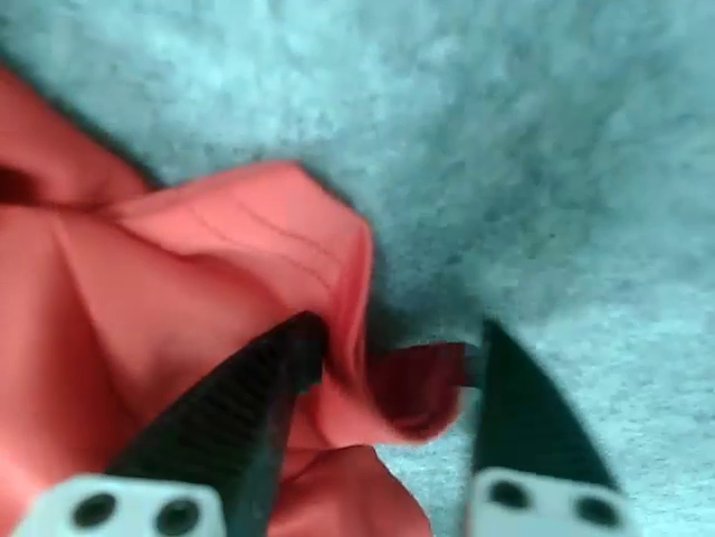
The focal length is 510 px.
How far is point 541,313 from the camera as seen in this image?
0.12m

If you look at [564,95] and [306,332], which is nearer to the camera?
[564,95]

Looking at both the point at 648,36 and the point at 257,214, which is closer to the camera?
the point at 648,36

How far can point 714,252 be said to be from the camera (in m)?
0.10

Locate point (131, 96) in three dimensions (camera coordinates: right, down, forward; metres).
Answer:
(-0.034, -0.026, 0.080)

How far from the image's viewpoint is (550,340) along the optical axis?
13.0 centimetres

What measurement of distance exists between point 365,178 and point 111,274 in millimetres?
56

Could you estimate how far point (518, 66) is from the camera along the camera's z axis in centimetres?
7.5

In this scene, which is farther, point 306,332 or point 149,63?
point 306,332

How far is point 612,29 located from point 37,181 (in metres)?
0.10

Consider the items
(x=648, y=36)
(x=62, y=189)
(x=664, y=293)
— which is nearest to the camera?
(x=648, y=36)

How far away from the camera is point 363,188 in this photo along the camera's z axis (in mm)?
93

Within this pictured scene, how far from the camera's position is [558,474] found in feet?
0.26

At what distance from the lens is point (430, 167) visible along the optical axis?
0.09m

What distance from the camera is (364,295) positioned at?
0.11 metres

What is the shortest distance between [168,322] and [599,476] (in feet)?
0.29

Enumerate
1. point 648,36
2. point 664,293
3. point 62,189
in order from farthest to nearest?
point 664,293
point 62,189
point 648,36

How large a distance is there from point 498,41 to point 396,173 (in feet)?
0.09

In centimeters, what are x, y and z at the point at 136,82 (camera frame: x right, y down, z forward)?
(-3.3, -2.7, 7.8)

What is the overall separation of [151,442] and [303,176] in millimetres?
53

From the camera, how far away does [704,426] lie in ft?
0.56

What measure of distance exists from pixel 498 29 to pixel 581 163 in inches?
1.18

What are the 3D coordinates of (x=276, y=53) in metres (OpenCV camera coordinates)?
(-0.011, -0.030, 0.074)
